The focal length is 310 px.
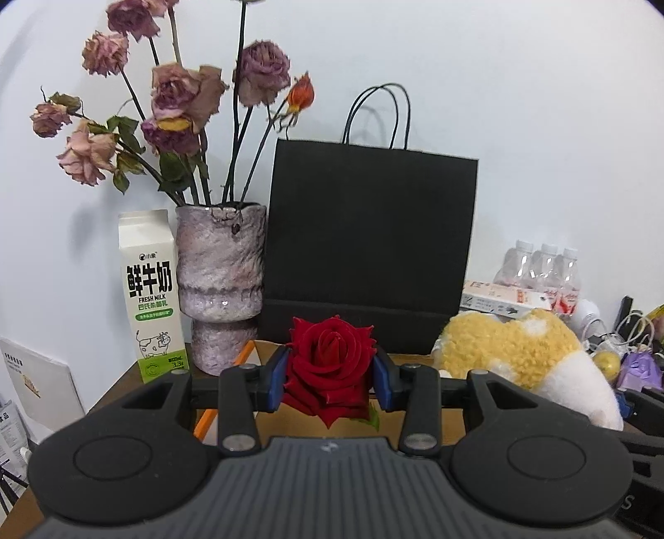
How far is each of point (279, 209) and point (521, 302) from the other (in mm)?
341

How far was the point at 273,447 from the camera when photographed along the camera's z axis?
0.188ft

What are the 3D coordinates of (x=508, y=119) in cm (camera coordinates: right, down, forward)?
(30.5, -27.0, 41.9)

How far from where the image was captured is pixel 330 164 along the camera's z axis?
34.8 centimetres

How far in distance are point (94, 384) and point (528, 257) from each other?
3.180 ft

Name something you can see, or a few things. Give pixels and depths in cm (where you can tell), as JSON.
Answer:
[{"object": "black paper bag", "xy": [369, 249], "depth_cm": 36.7}, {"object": "open orange cardboard box", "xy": [244, 357]}, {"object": "milk carton", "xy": [152, 294], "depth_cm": 33.5}]

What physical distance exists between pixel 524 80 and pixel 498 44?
0.082m

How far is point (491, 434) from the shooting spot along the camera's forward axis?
5.7cm

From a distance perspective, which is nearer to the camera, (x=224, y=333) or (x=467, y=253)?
(x=467, y=253)

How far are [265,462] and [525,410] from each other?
2.54 inches

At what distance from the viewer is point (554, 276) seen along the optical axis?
1.545ft

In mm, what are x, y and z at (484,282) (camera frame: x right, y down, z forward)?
(249, 11, 457)

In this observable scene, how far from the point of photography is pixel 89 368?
546mm

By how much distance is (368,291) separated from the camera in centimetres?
37.8

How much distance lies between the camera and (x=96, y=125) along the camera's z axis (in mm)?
230

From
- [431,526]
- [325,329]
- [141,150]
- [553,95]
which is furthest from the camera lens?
[553,95]

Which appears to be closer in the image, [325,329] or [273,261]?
[325,329]

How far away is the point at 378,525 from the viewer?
3.7 cm
